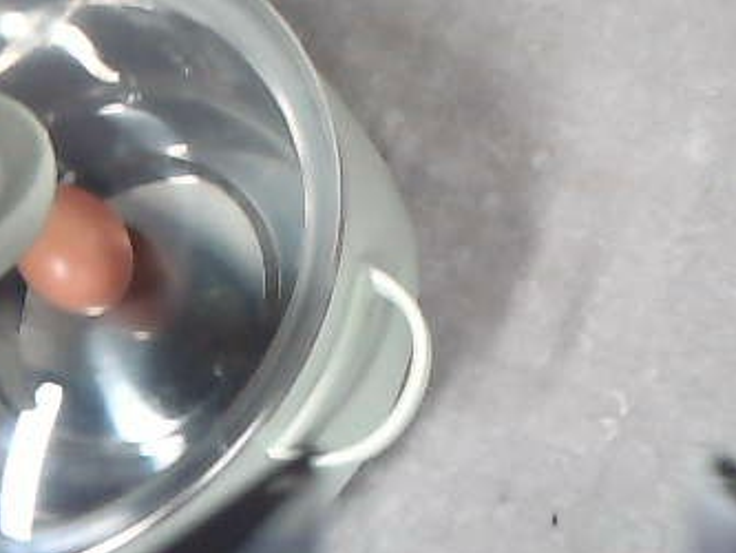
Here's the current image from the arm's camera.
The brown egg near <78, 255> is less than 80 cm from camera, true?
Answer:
Yep
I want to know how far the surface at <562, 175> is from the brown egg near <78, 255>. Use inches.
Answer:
About 8.3 in
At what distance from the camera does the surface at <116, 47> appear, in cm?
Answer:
About 39.6 cm
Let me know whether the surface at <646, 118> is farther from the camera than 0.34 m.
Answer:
Yep
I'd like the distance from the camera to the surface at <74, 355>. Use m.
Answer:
About 0.452 m
